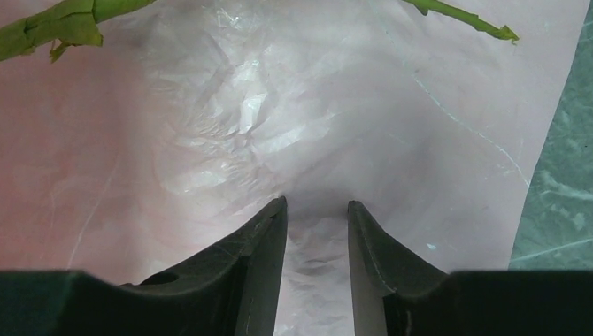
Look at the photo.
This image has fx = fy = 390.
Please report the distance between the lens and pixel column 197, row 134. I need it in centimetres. 14.3 cm.
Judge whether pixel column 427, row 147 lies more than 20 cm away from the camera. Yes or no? No.
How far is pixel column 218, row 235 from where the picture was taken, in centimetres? 16.0 cm.
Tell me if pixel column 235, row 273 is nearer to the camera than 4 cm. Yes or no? No.
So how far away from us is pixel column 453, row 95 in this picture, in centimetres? 13.4 cm.
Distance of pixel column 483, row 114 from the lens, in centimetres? 13.6 cm.
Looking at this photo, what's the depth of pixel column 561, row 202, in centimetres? 15.5 cm.
